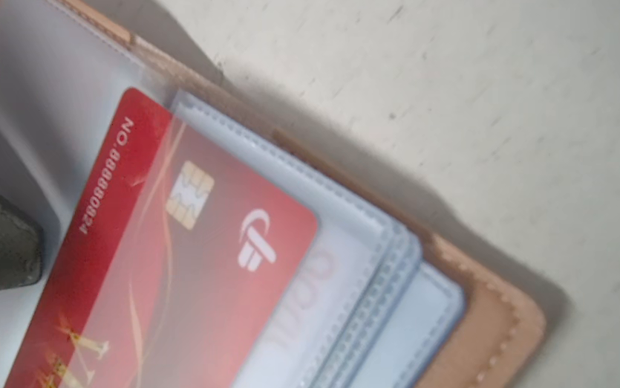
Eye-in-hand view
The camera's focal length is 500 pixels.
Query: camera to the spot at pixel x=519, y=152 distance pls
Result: 9.0 cm
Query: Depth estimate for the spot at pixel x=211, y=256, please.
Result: 9.8 cm
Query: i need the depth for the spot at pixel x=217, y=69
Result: 11.3 cm
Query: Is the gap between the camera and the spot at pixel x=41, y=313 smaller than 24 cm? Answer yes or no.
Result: yes
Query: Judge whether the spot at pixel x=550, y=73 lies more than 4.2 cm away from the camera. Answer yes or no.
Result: yes
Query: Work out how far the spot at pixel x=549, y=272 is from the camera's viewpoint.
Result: 8.6 cm
